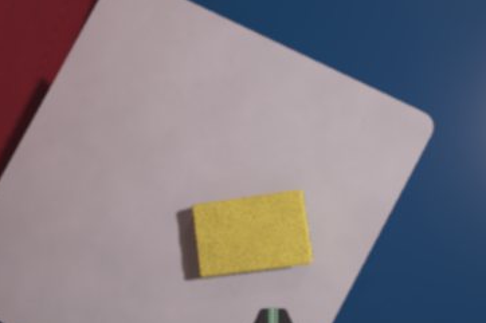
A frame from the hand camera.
Input: vertical offset of the spot at (183, 8) from the tool axis in the gripper's frame?
1) down: 83 mm
2) up: 83 mm
Output: 2
Input: Relative to the gripper, is the sponge at (253, 233) on the left?
1) No
2) Yes
Output: 2
Input: How big is the sideways gap from the hand to the spot at (183, 8), and which way?
1) left: 99 mm
2) right: 99 mm
Output: 1
Input: How far am I from the spot at (121, 275), measured at the fingertips?
1) 76 mm
2) 328 mm
3) 678 mm
4) 158 mm
Output: 2
Input: Given the gripper's current pointing direction, how far ahead of the fingertips is the sponge at (253, 233)?
1) 103 mm
2) 919 mm
3) 214 mm
4) 443 mm
Output: 3
